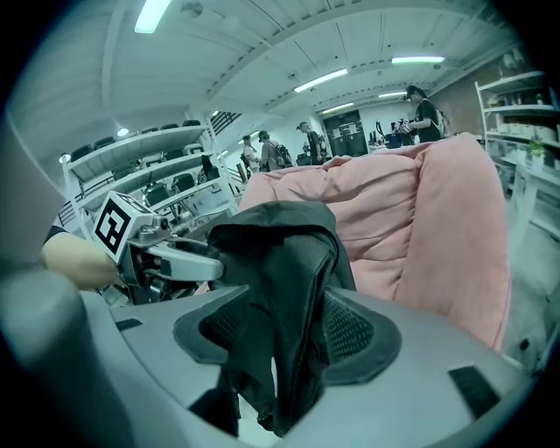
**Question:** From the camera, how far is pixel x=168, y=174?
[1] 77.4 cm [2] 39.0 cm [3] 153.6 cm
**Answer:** [3]

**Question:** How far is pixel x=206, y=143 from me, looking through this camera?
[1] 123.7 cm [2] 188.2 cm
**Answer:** [2]

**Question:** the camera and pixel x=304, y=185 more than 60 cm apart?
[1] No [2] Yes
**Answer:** [1]

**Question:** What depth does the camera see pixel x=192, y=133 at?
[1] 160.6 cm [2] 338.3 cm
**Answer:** [1]

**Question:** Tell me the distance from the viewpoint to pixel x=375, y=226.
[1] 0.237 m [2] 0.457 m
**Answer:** [1]

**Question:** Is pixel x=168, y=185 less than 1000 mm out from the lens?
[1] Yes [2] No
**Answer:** [2]

